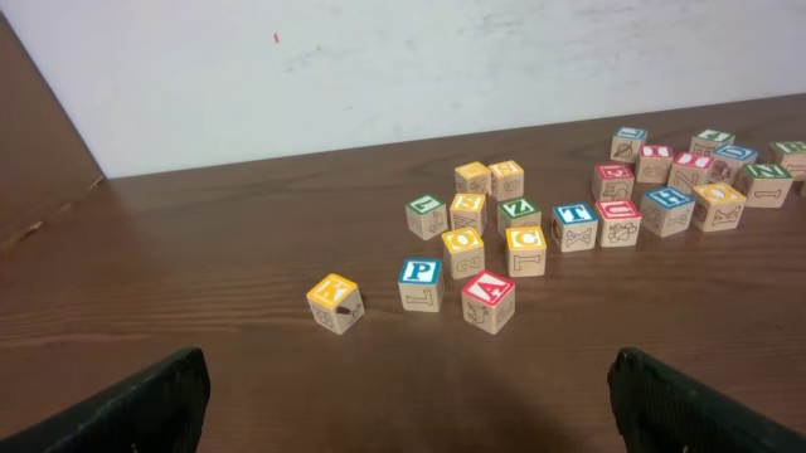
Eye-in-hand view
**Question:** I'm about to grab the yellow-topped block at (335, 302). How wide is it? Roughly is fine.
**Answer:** 2 inches

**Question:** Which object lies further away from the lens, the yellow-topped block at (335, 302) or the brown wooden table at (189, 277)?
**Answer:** the brown wooden table

